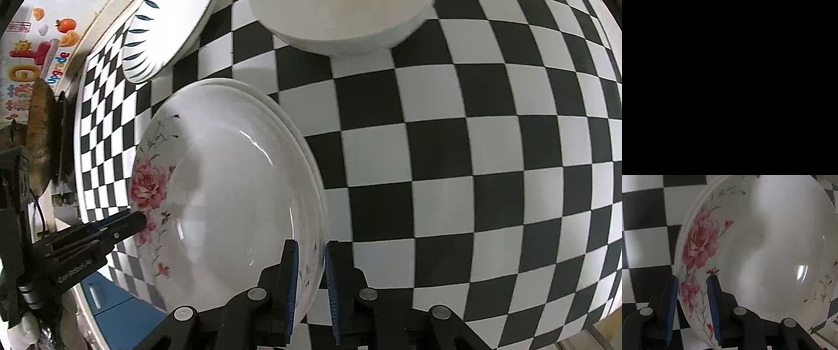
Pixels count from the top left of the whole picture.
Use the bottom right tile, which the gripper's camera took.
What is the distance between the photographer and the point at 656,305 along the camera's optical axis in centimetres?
8.2

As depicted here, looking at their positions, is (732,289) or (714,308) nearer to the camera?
(714,308)

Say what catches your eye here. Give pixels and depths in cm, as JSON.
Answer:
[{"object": "floral plate", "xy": [759, 248], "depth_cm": 18.7}]

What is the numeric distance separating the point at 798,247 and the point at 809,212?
4.6 cm

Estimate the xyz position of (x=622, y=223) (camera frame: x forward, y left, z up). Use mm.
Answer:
(134, 105, 37)

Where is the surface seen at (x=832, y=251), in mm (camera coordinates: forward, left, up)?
(191, -140, 9)

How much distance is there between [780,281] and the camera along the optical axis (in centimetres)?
20.6

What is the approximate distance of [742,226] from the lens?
0.559 feet

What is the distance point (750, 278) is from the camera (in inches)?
7.55

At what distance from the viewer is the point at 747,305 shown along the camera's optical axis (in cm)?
19.3

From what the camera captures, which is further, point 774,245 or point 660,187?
point 774,245

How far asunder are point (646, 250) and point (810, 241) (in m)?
0.197

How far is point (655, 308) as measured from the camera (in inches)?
3.15

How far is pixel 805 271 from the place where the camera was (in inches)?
8.32

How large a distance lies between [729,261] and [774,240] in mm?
60

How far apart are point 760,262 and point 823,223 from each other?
0.320 ft

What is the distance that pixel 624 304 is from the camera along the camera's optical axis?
0.494ft
